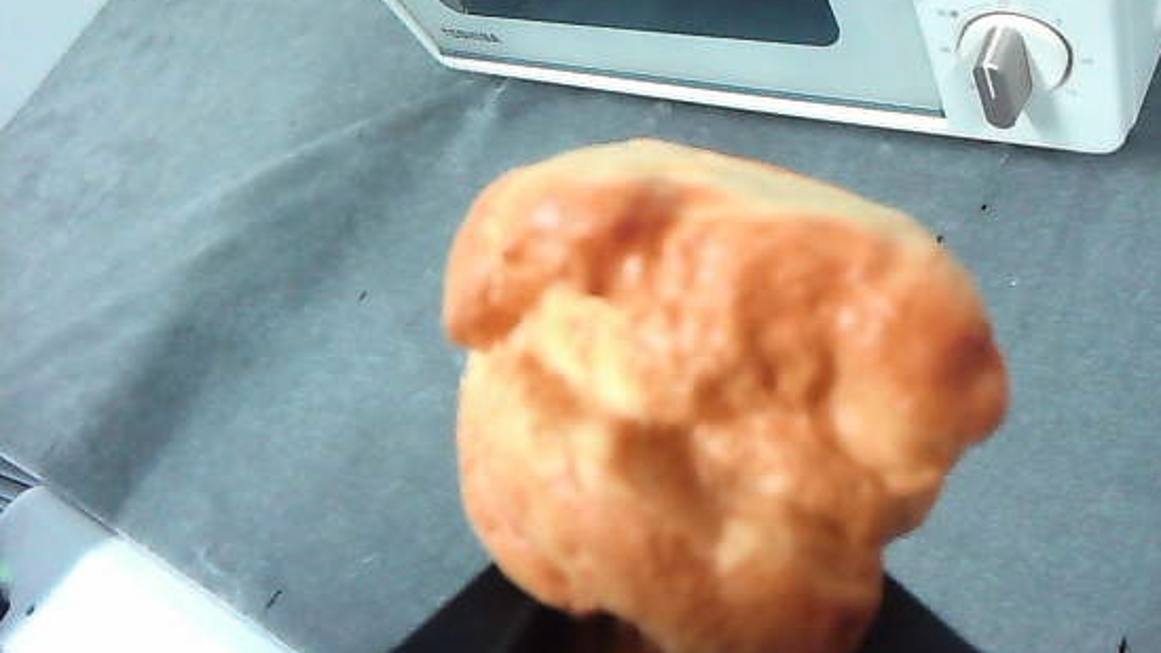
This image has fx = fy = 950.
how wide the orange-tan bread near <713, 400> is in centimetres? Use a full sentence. The breadth of the orange-tan bread near <713, 400> is about 4.8 cm.
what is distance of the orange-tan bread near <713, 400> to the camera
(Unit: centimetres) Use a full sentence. The orange-tan bread near <713, 400> has a depth from the camera of 7.8 cm.
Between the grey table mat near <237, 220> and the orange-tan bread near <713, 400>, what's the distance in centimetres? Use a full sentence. The Euclidean distance from the grey table mat near <237, 220> to the orange-tan bread near <713, 400> measures 58.7 cm.
